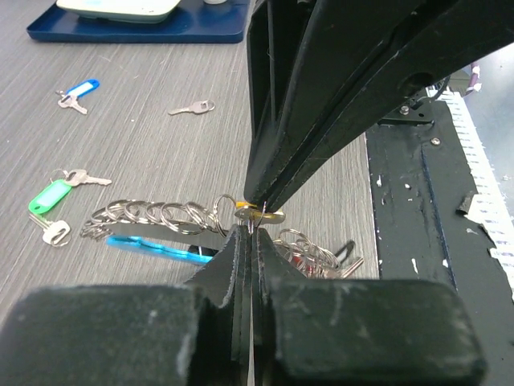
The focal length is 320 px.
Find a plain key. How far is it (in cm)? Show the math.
Pixel: (77, 177)
Opposite edges: (66, 178), (106, 178)
Size in the image = 106 - 66 = 40 px
Real size ≈ 4.4 cm
Distance from the camera = focal length * real size / size in the image = 320 * 4.4 / 40 = 35.2 cm
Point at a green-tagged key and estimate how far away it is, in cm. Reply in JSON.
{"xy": [58, 189], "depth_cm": 33.3}
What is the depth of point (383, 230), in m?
0.30
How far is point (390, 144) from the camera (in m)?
0.36
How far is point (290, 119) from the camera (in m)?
0.10
